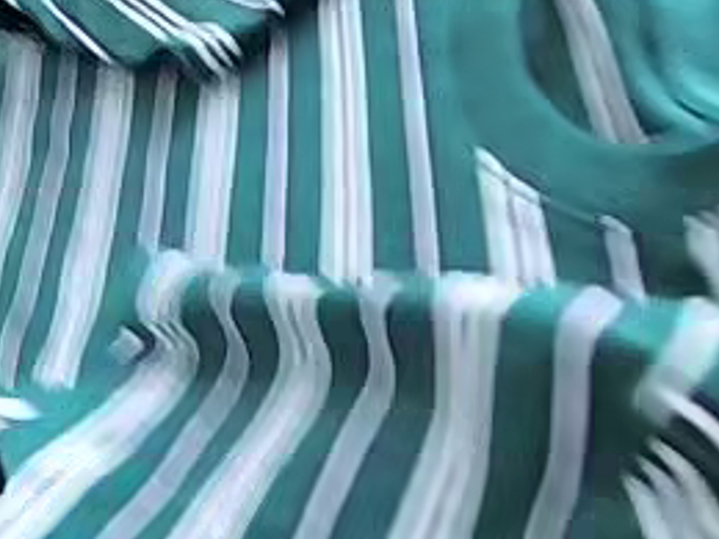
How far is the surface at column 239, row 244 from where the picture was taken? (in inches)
7.4 inches.
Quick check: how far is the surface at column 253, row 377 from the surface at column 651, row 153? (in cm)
8.4 centimeters.
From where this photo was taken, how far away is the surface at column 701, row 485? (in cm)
11.2 centimeters.
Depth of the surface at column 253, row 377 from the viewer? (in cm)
16.1 centimeters.
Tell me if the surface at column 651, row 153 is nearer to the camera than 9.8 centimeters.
No.
